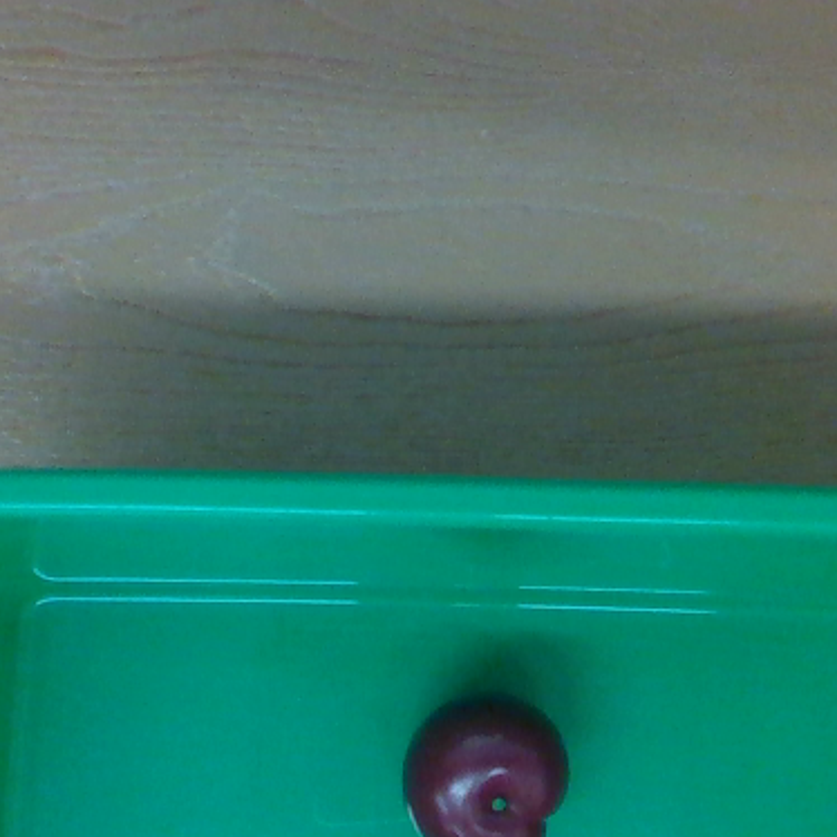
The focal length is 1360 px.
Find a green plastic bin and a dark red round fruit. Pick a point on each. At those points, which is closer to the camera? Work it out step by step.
Green plastic bin: pixel (86, 712), depth ≈ 46.1 cm
Dark red round fruit: pixel (488, 766), depth ≈ 41.4 cm
Compare the depths: 41.4 < 46.1
Closer: dark red round fruit
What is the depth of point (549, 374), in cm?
47.9
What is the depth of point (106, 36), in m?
0.492
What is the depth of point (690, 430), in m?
0.477
